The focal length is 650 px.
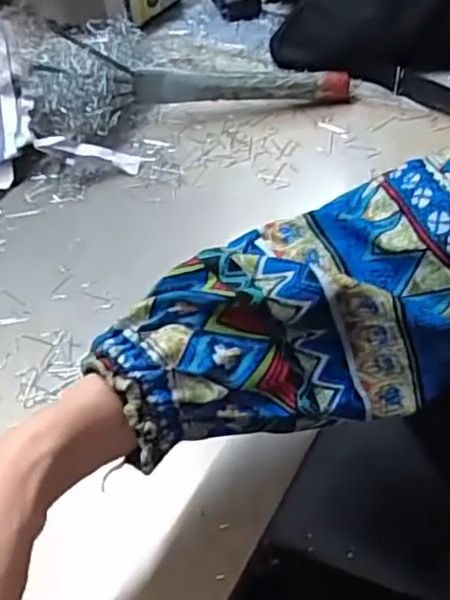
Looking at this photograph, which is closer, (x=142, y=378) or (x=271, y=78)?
(x=142, y=378)

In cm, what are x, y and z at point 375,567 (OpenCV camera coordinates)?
(10.1, 18.0, 42.8)

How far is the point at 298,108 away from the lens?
2.179ft

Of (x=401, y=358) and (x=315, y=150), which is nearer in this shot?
(x=401, y=358)

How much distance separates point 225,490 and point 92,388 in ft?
0.483

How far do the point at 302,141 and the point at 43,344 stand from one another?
31.5 centimetres

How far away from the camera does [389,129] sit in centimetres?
63.3

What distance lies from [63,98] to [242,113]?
0.576 feet

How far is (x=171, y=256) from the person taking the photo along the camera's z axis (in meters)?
0.566

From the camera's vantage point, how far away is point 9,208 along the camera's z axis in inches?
23.95

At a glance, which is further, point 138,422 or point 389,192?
point 389,192

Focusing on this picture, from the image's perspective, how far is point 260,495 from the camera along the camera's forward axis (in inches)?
15.87

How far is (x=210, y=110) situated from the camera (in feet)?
2.208

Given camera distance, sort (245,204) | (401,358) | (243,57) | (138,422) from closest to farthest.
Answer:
(138,422), (401,358), (245,204), (243,57)

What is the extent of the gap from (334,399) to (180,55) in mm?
547

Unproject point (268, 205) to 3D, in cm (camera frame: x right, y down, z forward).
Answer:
(4.0, -8.6, 59.9)

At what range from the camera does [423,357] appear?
31.5 cm

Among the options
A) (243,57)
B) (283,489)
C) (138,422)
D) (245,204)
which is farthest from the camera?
(243,57)

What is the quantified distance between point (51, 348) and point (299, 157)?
29.4cm

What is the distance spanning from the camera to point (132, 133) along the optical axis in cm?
67.1

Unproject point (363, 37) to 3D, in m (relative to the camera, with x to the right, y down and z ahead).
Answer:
(0.137, -0.259, 0.664)

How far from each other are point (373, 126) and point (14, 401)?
1.367ft

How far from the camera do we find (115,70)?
0.640 meters
